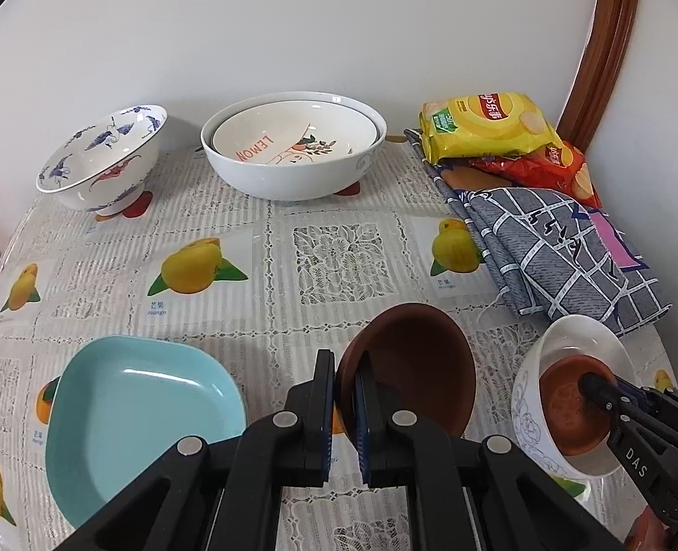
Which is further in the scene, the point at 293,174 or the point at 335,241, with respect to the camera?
the point at 335,241

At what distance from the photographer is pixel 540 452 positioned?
0.13m

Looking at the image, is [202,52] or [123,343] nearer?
[123,343]

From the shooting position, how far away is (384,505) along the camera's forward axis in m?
0.15

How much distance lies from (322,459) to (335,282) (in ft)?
0.63

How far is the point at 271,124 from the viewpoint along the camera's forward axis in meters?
0.35

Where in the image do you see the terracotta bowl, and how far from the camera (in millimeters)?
[567, 398], 160 millimeters

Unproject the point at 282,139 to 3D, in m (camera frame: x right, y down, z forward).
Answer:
(-0.071, -0.172, 0.360)

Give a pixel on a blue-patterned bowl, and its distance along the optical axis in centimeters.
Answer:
[102,158], 30.4 centimeters

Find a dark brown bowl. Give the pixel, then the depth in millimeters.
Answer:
(416, 369), 128 millimeters

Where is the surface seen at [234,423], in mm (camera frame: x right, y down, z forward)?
(-60, 85, 156)

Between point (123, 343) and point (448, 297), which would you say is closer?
point (123, 343)

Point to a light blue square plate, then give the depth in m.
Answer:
[141,412], 0.161 m

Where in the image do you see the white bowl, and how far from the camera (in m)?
(529, 393), 0.150 m

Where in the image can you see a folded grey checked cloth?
[560, 253]

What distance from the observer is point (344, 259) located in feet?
0.88

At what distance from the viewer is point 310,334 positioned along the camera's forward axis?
22.3 cm

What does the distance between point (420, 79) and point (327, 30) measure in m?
0.15

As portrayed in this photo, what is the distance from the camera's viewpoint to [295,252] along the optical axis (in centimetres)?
26.6

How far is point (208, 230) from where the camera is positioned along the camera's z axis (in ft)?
0.91

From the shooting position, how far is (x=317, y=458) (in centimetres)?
6.5

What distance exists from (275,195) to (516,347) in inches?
9.98

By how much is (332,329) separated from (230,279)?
94mm
